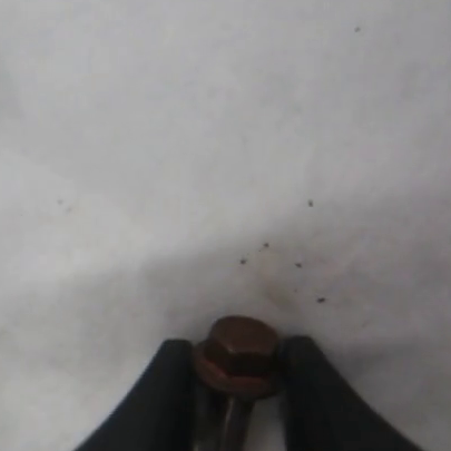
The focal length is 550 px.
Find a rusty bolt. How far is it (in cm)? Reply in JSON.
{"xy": [235, 362], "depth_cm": 10.6}
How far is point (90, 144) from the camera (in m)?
0.116
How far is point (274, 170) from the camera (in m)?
0.113
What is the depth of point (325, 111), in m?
0.109
